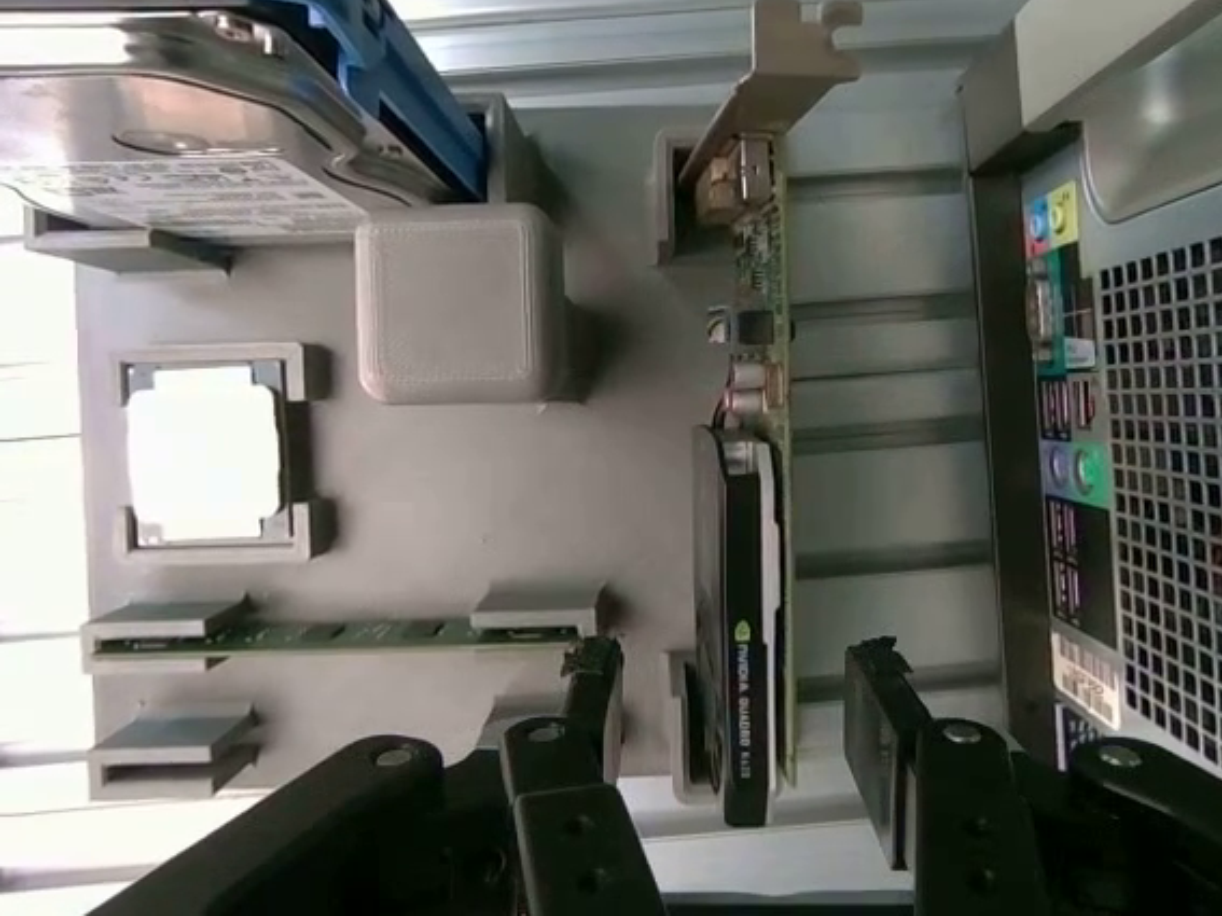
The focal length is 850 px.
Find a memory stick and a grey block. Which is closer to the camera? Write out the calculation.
Memory stick: pixel (326, 634), depth ~ 24.9 cm
Grey block: pixel (457, 302), depth ~ 12.2 cm
Compare the depths: 12.2 < 24.9
Closer: grey block
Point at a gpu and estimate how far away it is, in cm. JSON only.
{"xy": [744, 593], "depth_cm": 18.8}
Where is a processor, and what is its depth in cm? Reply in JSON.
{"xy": [207, 445], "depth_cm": 24.5}
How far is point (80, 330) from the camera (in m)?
0.260
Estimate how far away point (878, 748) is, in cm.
12.1
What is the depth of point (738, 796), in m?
0.193
